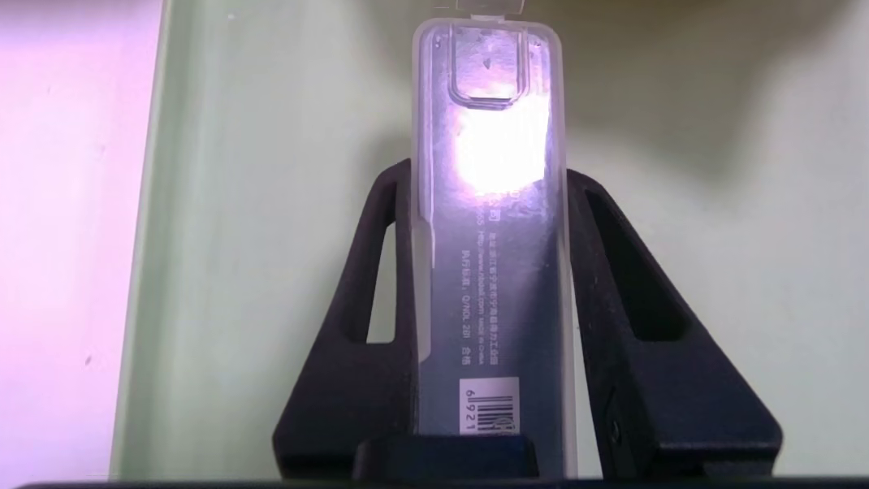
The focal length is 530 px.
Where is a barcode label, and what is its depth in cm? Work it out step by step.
Position in the image: (488, 407)
Opposite edges: (459, 405), (519, 405)
Apparent size = 519 - 459 = 60 px
Real size ≈ 1.4 cm
Distance = focal length * real size / apparent size = 530 * 1.4 / 60 = 12.4 cm
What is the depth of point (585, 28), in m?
0.176
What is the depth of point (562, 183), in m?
0.129
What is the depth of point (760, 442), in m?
0.071
